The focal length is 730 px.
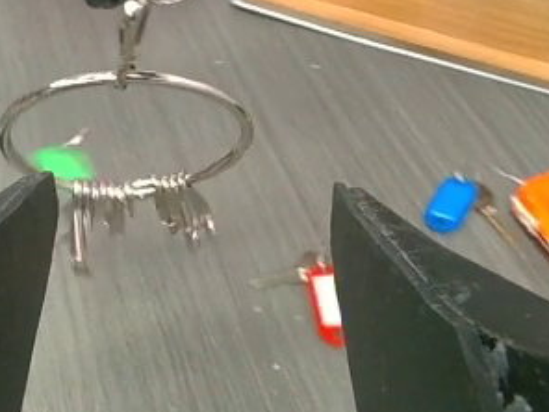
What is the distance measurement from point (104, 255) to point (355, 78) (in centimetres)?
23.1

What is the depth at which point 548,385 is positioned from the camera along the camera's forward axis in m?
0.061

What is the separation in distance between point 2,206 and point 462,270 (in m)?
0.075

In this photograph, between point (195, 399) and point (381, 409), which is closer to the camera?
point (381, 409)

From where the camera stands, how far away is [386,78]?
0.542 m

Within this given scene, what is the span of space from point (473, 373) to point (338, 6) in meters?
0.526

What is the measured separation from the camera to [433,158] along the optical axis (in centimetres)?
50.0

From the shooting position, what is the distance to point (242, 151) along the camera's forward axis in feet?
1.557

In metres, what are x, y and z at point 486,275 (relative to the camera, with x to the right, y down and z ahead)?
(0.028, 0.009, 0.101)

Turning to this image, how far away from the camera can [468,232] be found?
1.530 feet

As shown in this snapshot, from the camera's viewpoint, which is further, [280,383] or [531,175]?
[531,175]

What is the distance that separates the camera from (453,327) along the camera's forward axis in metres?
0.082

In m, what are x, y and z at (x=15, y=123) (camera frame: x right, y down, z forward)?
(-0.175, -0.055, 0.474)

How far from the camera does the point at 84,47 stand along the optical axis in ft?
1.726

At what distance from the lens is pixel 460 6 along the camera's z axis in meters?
0.588

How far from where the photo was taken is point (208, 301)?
1.364 feet

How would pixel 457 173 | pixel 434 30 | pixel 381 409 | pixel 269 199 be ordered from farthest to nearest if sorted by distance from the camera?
pixel 434 30 > pixel 457 173 > pixel 269 199 > pixel 381 409

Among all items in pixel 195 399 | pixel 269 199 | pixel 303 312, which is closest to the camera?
pixel 195 399

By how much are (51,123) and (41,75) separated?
0.049 meters

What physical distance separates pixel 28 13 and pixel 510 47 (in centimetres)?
37.4

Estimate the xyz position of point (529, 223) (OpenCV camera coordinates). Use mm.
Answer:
(153, 9, 459)

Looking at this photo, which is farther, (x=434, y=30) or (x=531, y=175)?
(x=434, y=30)

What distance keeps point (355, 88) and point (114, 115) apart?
0.578ft
